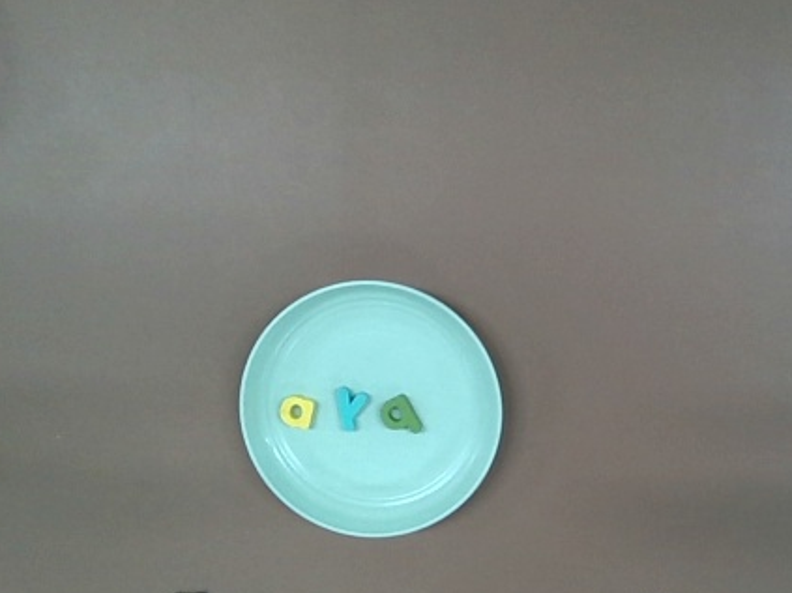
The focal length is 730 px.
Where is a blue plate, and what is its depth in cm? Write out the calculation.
Location: (381, 464)
Edge pixels: (240, 408), (500, 408)
Apparent size = 500 - 240 = 260 px
True size ≈ 19.7 cm
Distance = focal length × true size / apparent size = 730 × 19.7 / 260 = 55.3 cm
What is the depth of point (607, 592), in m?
0.584
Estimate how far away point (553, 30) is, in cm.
51.8
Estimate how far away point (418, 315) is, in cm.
54.5
